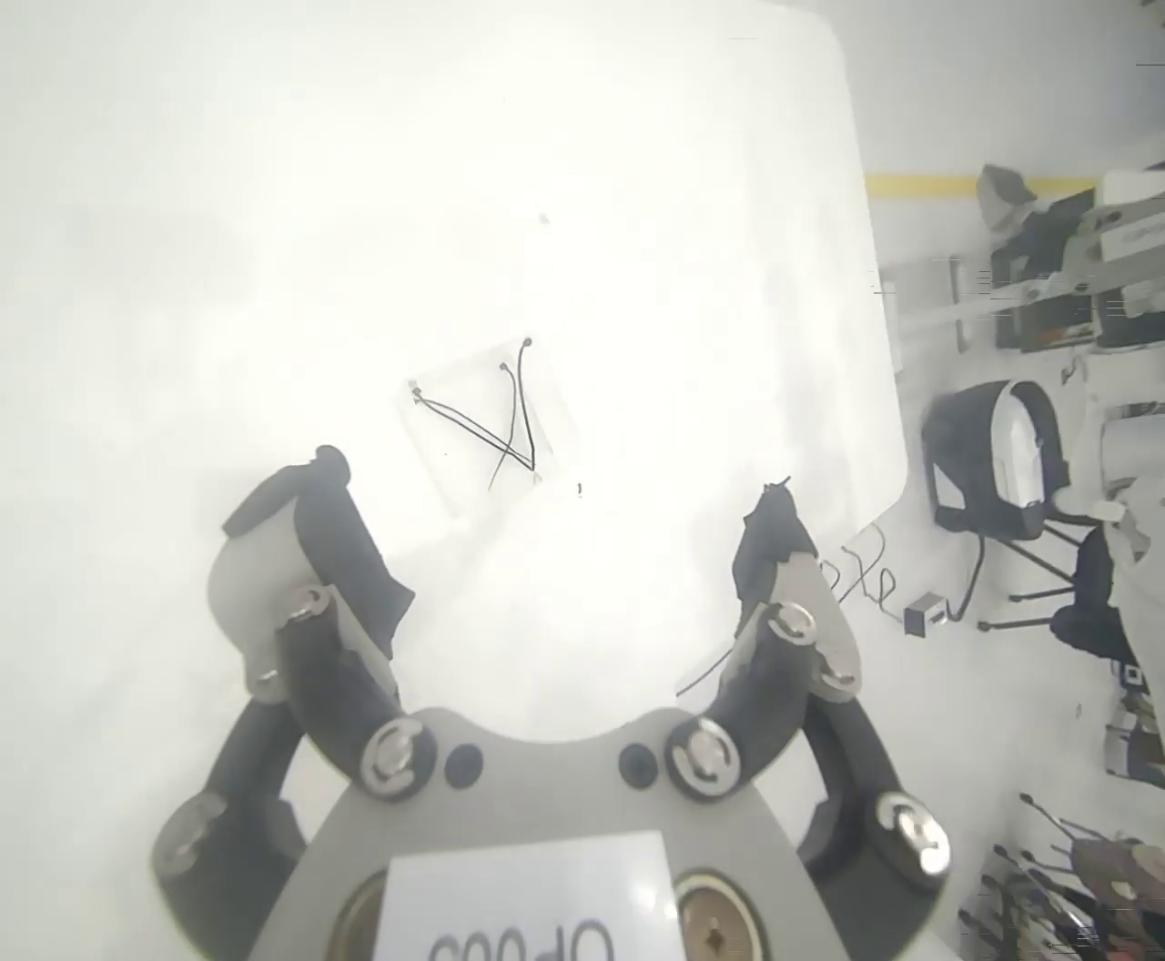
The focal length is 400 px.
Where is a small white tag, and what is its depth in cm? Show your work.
Position in the image: (588, 899)
Edges: (385, 896), (673, 896)
Size in the image = 673 − 385 = 288 px
Real size ≈ 3.3 cm
Distance = focal length × real size / size in the image = 400 × 3.3 / 288 = 4.6 cm
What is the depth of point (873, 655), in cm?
183.1
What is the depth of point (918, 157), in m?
1.887
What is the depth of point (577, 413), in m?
0.326
